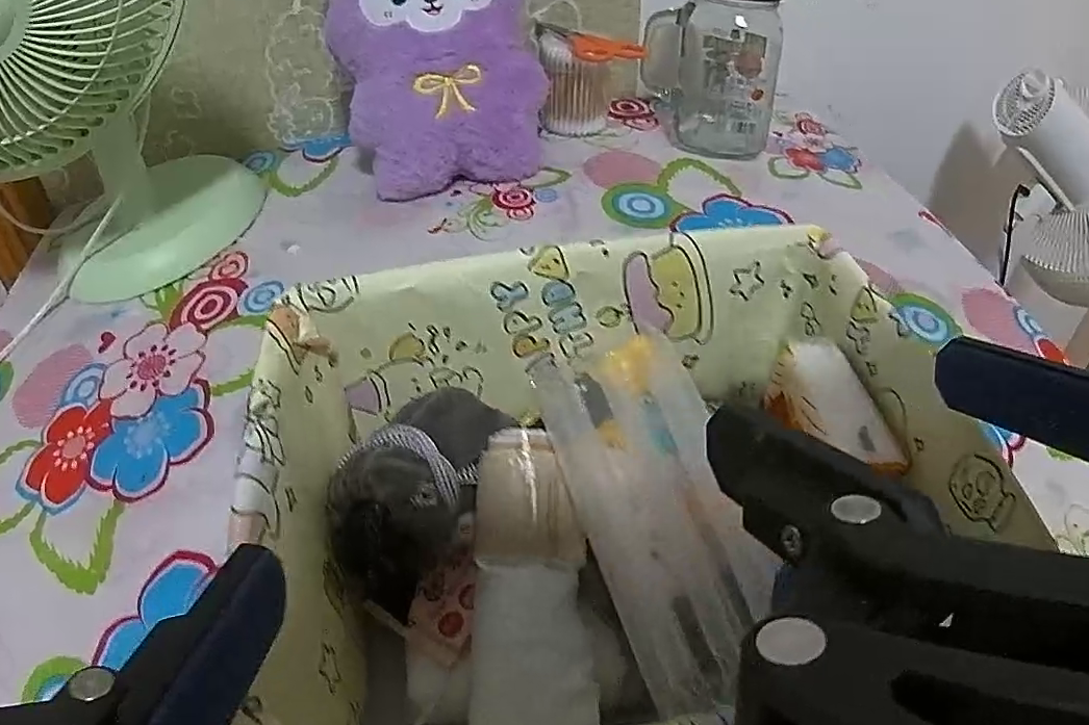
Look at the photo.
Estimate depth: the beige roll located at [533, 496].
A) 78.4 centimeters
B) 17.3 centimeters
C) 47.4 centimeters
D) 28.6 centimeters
B
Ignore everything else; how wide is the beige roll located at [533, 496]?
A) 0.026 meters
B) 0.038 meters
A
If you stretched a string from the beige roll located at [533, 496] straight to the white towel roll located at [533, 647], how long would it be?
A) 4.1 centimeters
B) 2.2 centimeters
A
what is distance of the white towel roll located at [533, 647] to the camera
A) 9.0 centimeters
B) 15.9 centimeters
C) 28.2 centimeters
B
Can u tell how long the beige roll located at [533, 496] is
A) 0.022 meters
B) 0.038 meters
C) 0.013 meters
B
